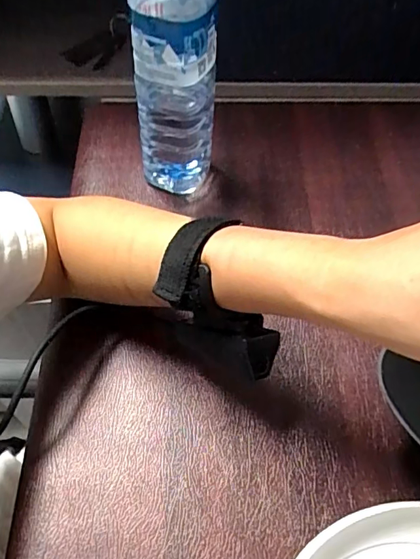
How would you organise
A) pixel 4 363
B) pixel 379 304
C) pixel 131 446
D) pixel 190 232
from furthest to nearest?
1. pixel 4 363
2. pixel 131 446
3. pixel 190 232
4. pixel 379 304

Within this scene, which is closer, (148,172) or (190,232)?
(190,232)

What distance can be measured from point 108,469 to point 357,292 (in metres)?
0.22

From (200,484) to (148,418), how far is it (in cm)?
6.1

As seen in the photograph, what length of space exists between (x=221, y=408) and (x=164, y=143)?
25.5cm

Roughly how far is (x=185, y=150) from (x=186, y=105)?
0.161ft

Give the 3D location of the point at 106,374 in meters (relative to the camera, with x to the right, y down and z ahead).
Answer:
(-0.082, 0.076, 0.361)

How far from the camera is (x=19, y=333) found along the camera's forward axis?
611 millimetres

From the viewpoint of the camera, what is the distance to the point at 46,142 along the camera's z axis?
62.1 cm

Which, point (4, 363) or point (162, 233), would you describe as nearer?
point (162, 233)

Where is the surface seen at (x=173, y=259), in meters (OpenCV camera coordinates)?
(-0.022, -0.011, 0.276)

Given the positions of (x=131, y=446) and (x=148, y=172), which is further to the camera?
(x=148, y=172)

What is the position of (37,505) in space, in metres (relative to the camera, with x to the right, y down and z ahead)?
(-0.118, 0.155, 0.300)

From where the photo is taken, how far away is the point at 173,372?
0.36m

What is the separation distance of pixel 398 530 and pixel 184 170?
1.134 ft

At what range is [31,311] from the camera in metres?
0.60

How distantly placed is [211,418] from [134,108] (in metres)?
0.37

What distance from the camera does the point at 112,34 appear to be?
59.1 centimetres

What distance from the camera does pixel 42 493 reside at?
304mm

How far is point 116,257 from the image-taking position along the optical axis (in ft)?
0.99

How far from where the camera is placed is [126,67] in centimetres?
54.3

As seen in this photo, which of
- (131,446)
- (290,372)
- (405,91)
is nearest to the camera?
(131,446)

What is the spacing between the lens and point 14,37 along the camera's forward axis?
2.083 feet
